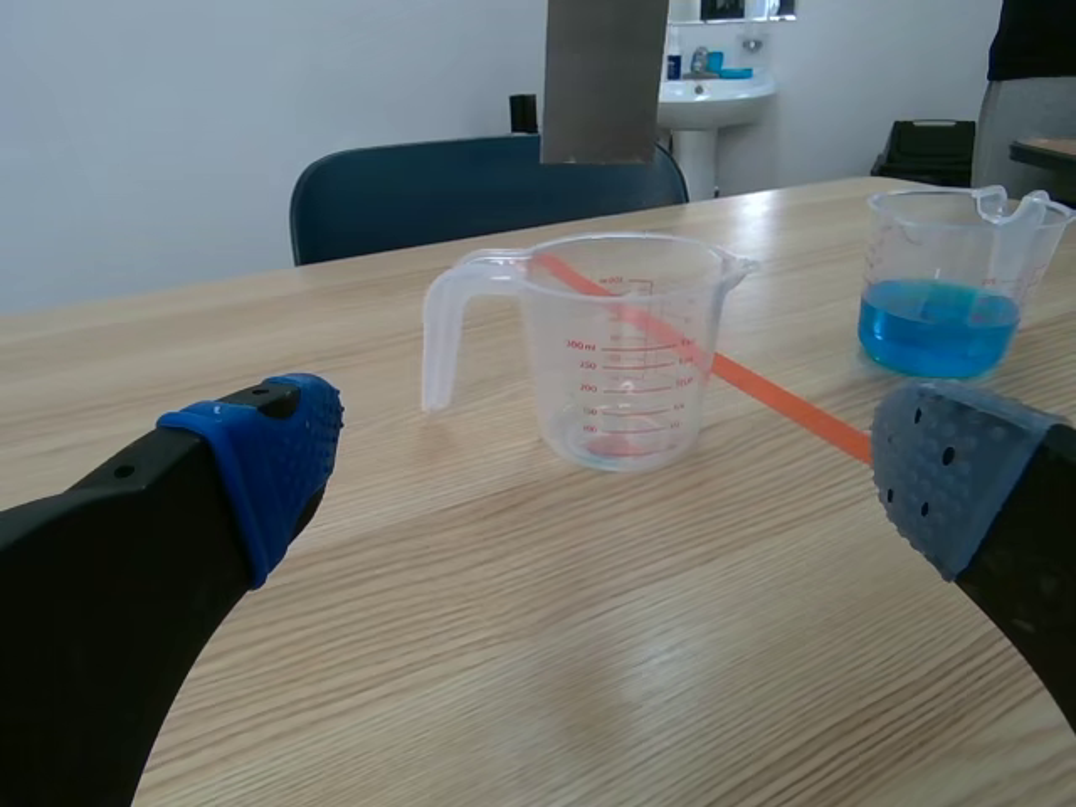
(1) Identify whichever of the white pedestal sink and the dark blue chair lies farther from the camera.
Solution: The white pedestal sink.
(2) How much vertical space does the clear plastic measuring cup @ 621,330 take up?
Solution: 88 mm.
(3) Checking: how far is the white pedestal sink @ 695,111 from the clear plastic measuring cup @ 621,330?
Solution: 2332 mm.
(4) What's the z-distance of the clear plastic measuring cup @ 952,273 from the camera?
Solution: 322 mm.
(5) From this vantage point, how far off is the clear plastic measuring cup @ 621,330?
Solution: 246 mm.
